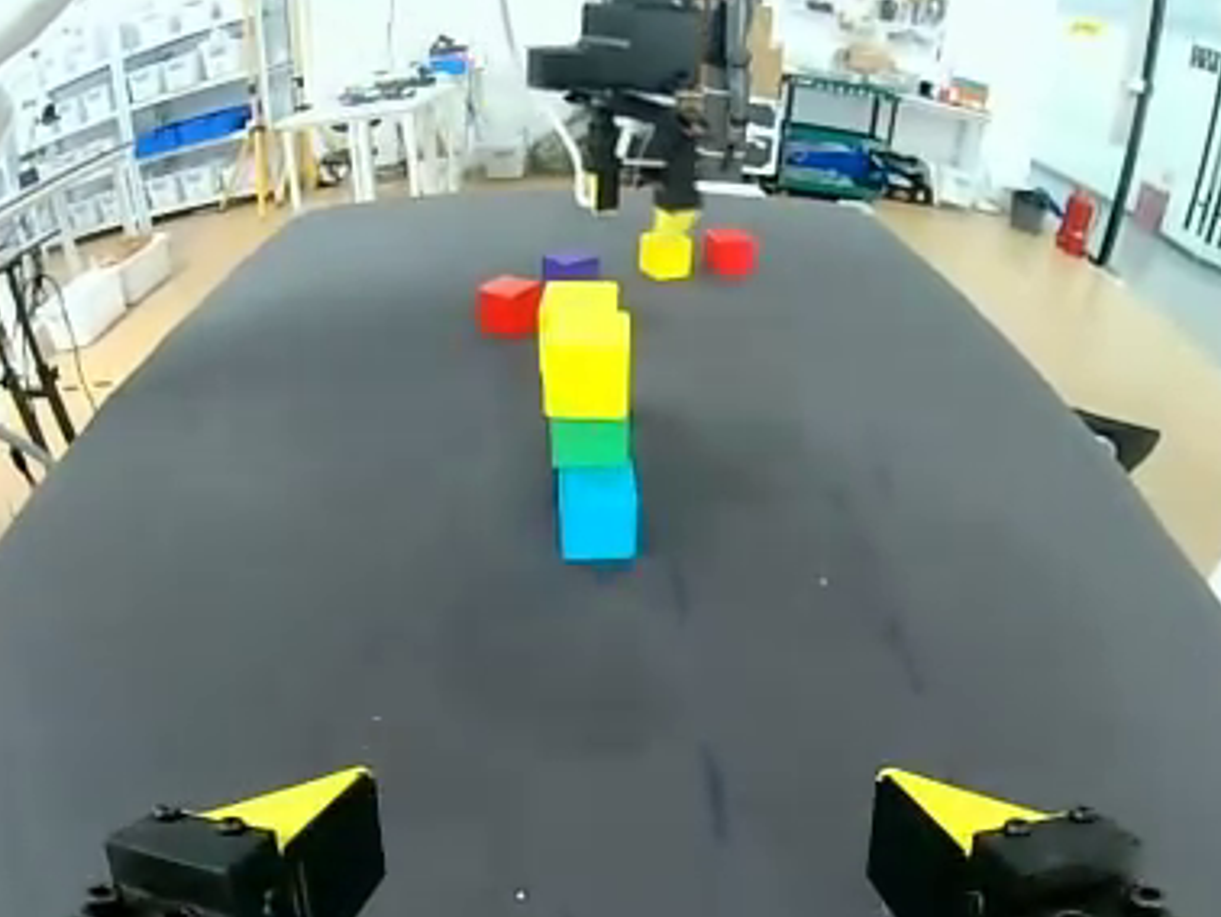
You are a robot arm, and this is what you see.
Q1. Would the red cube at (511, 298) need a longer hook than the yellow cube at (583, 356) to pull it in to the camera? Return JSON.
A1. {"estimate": "yes"}

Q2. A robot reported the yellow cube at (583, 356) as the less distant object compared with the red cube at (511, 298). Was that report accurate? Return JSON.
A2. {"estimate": "yes"}

